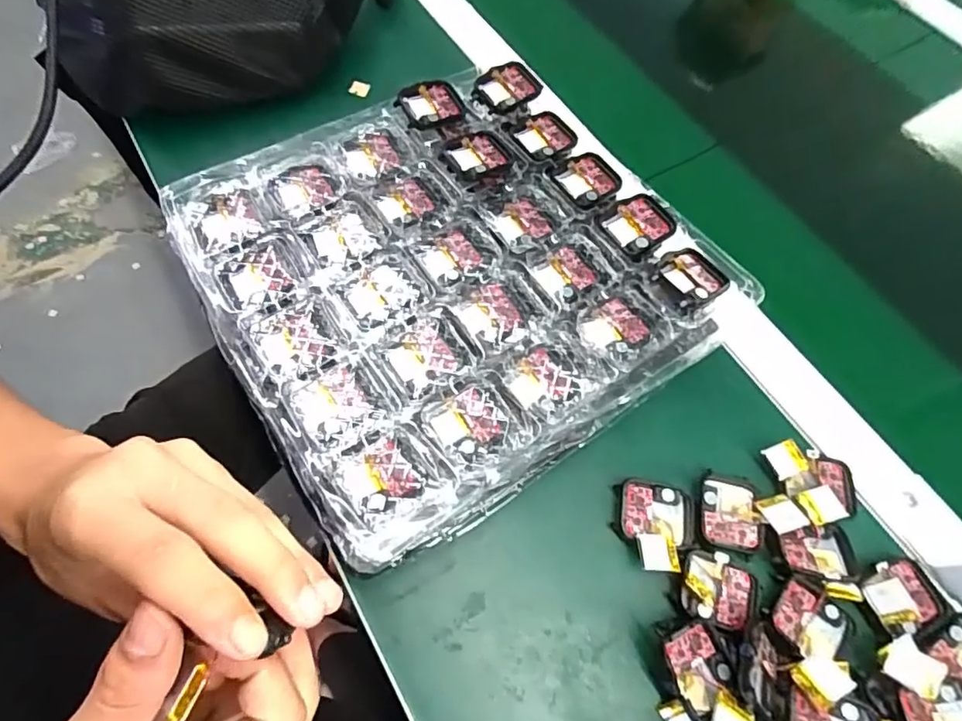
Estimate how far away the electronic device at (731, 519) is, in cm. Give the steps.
Edges: (729, 479), (729, 551)
Actual span ≈ 4.3 cm
Span in the image = 551 - 479 = 72 px
Focal length ≈ 550 px
Distance = focal length · actual span / span in the image = 550 · 4.3 / 72 = 32.8 cm
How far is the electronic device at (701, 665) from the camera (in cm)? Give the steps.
Edges: (681, 627), (712, 712)
Actual span ≈ 4.7 cm
Span in the image = √((712 - 681)² + (712 - 627)²) = 90 px
Distance = focal length · actual span / span in the image = 550 · 4.7 / 90 = 28.7 cm
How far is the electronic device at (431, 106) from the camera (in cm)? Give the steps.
Edges: (396, 105), (464, 105)
Actual span ≈ 4.9 cm
Span in the image = 464 - 396 = 68 px
Distance = focal length · actual span / span in the image = 550 · 4.9 / 68 = 39.6 cm
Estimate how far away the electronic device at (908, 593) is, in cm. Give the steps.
Edges: (876, 564), (921, 631)
Actual span ≈ 4.6 cm
Span in the image = √((921 - 876)² + (631 - 564)²) = 81 px
Distance = focal length · actual span / span in the image = 550 · 4.6 / 81 = 31.2 cm
